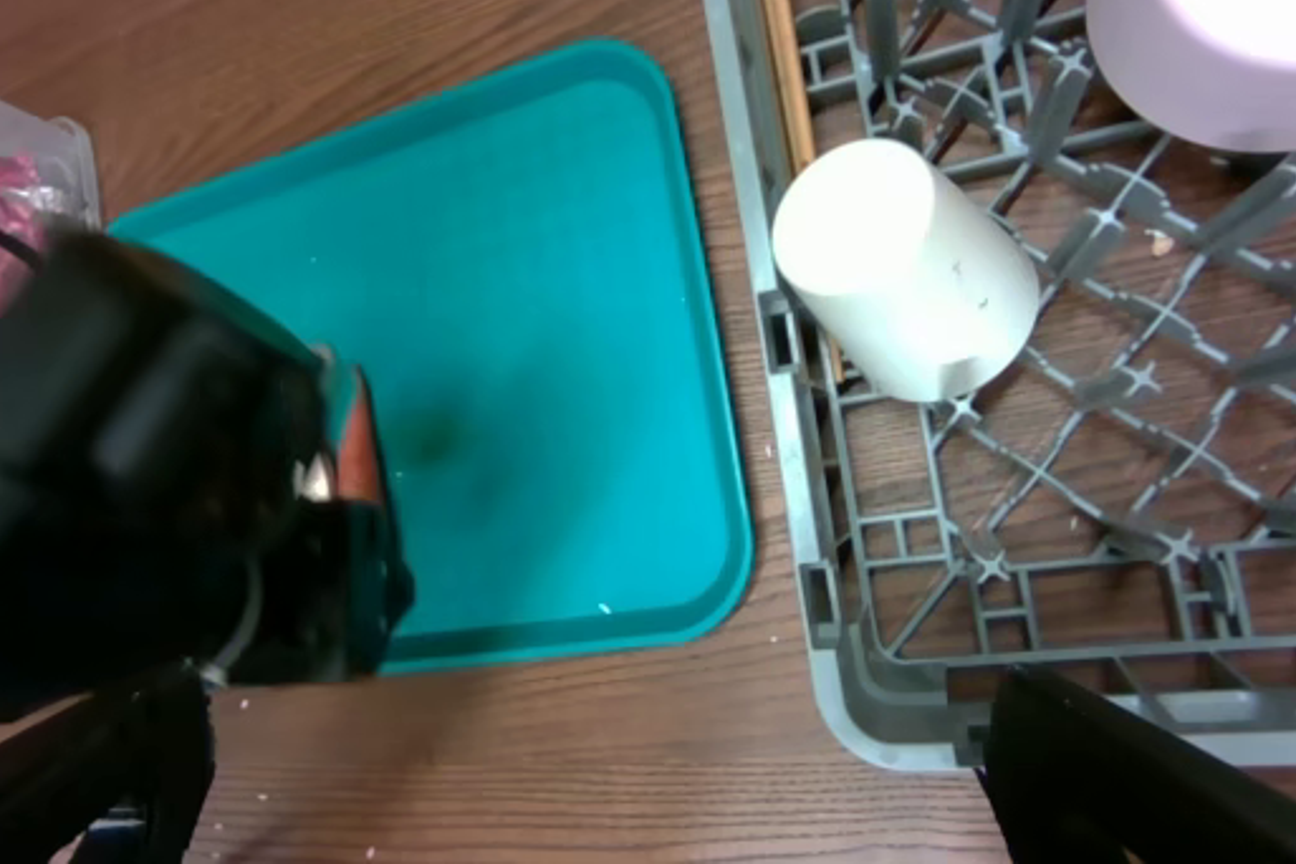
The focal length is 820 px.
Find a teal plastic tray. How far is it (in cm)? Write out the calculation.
Pixel: (461, 241)
Edges: (376, 120), (578, 652)
Span in the image = sqrt((578 - 376)^2 + (652 - 120)^2) = 569 px
True span: about 30.9 cm
Depth = focal length * true span / span in the image = 820 * 30.9 / 569 = 44.5 cm
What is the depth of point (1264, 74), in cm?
25.2
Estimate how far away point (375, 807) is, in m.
0.452
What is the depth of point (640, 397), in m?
0.408
